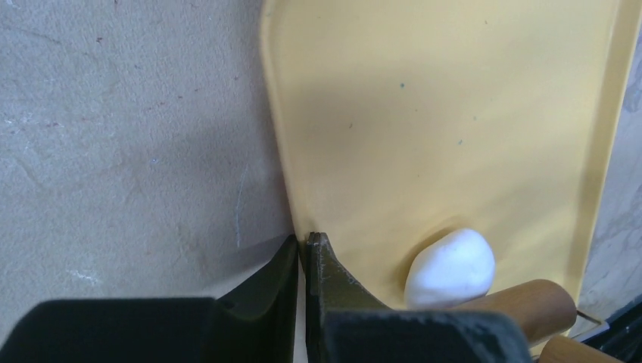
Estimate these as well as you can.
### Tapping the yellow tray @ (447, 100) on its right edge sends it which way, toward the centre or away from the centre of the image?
toward the centre

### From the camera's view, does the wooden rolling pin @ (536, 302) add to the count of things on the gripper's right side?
yes

